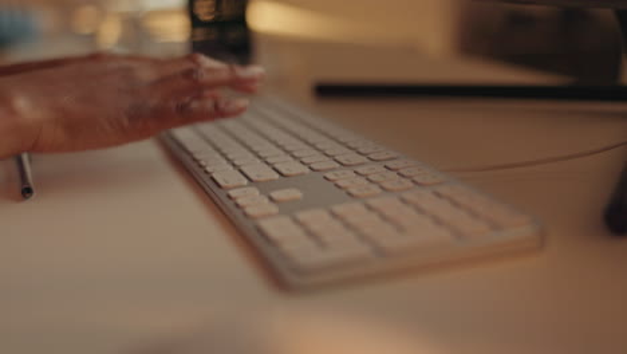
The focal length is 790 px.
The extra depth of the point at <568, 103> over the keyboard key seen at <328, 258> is 29 cm.
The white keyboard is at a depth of 42 cm.
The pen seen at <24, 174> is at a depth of 49 cm.
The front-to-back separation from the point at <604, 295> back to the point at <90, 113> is 16 cm.
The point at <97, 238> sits 42 cm from the camera.
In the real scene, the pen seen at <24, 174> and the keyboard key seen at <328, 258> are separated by 23 cm, point to point.
